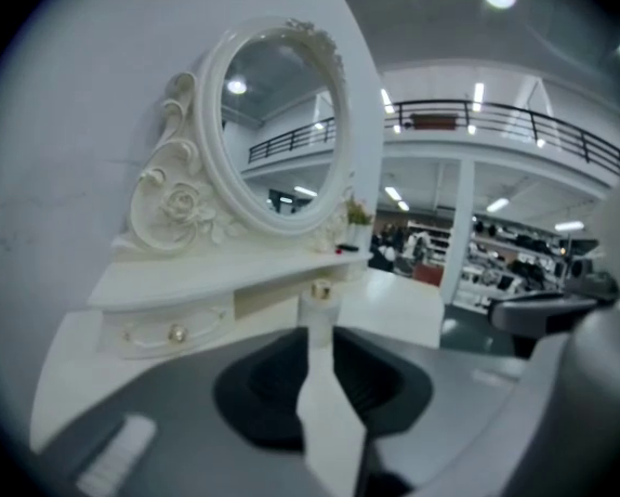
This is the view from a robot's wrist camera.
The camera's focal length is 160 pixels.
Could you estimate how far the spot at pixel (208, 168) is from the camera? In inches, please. That's 9.6 inches.
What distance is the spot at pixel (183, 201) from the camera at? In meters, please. Looks like 0.224 meters.
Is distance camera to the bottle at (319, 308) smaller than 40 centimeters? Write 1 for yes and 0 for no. 1
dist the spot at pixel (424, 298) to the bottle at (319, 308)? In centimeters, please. 44.1 centimeters or so.
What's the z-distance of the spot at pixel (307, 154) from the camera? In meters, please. 3.662 meters.
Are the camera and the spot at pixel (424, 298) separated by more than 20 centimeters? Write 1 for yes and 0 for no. 1
